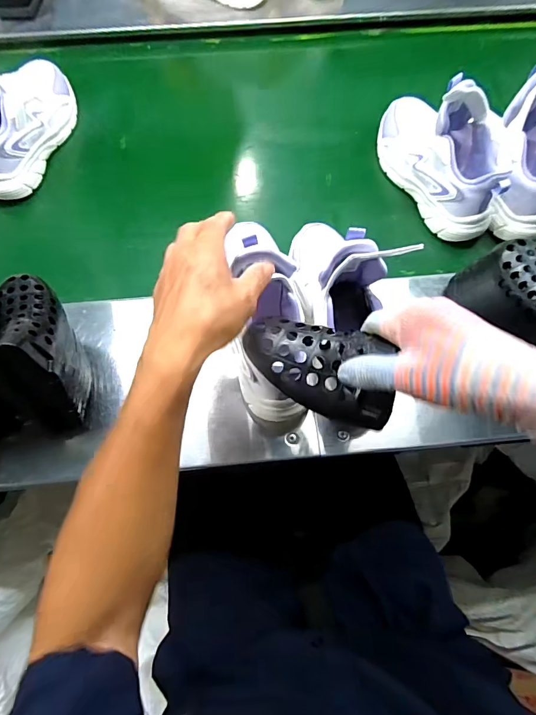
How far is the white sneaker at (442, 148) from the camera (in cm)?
57.6
